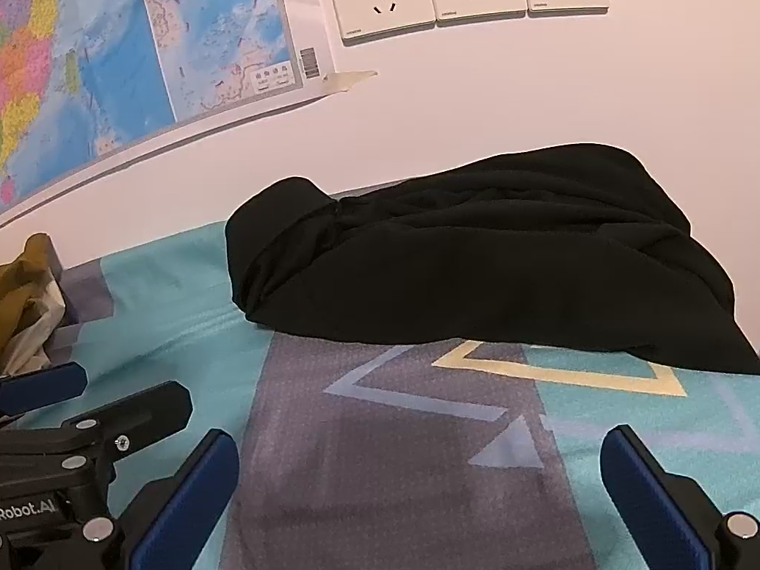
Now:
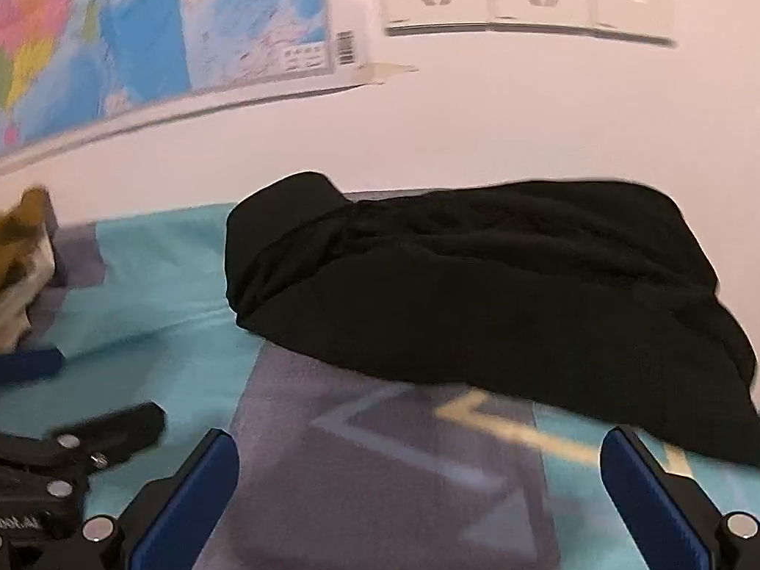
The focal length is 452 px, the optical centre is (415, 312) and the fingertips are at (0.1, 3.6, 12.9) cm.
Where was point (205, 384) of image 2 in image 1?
[224, 379]
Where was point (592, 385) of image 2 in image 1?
[576, 322]
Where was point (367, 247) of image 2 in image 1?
[354, 235]
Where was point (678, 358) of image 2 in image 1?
[652, 287]
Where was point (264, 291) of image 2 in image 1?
[266, 288]
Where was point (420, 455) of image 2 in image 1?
[426, 402]
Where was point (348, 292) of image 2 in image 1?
[342, 275]
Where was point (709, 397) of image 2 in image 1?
[690, 321]
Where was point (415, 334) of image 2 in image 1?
[407, 301]
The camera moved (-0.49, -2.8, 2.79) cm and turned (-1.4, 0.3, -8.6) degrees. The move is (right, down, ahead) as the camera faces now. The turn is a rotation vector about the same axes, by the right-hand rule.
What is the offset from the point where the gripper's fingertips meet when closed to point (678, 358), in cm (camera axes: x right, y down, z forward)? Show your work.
Match in image 1: (652, 287)
Lens distortion: too large to triangulate
Estimated depth ≈ 21.8 cm
Right of the camera ≈ 14.5 cm
Down from the camera ≈ 2.5 cm
From the fingertips = (right, down, depth) - fingertips = (14.5, 2.5, 21.8) - (0.1, 3.6, 12.9) = (14.4, -1.1, 8.9) cm
Between the fingers? no
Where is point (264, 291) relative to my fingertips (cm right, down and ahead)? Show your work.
Match in image 1: (266, 288)
Lens distortion: small
With the camera's turn undone = (266, 288) rotated by (1.4, -0.3, 8.6) degrees = (269, 255)
Parallax in y = 255 - 291 = -36 px
Pixels from centre = 255 - 312 = -57 px
Depth = (focal length × move down - pixels from centre × move ahead) / parallax = (452 × (-2.8) - (-57) × 2.79) / (-36) = (-1265.6 - (-159.03)) / (-36) = -1106.57 / (-36) = 30.7 cm
Right of the camera ≈ -10.7 cm
Down from the camera ≈ -1.5 cm
From the fingertips = (right, down, depth) - fingertips = (-10.7, -1.5, 30.7) - (0.1, 3.6, 12.9) = (-10.8, -5.1, 17.8) cm
Between the fingers? no
